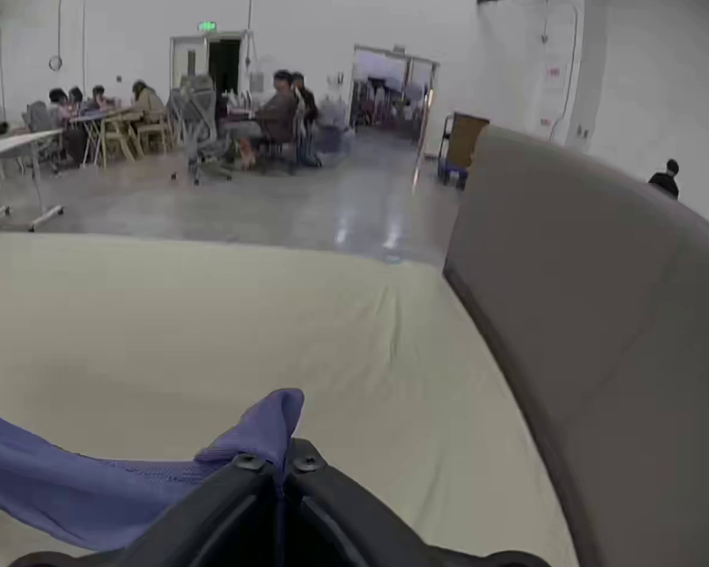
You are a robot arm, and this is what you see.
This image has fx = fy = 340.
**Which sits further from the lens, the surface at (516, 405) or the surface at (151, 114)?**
The surface at (151, 114).

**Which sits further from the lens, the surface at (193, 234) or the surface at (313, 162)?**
The surface at (313, 162).

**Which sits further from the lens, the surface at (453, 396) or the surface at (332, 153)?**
The surface at (332, 153).

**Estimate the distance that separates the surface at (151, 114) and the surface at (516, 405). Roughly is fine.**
Approx. 5.4 meters.

